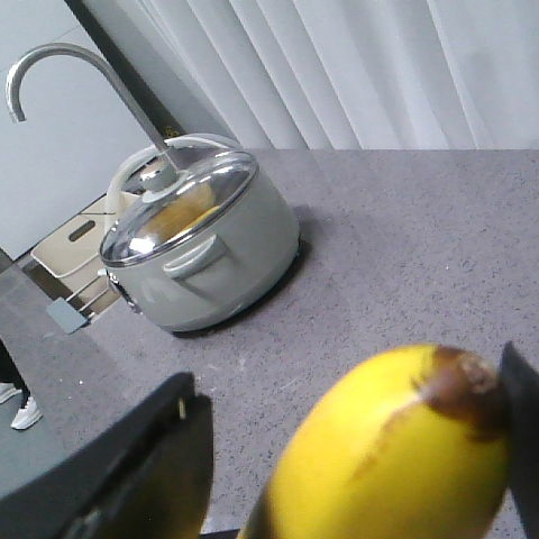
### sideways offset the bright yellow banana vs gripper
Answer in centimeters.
Roughly 0.7 centimetres to the right.

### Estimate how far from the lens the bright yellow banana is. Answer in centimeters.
Estimated at 8.6 centimetres.

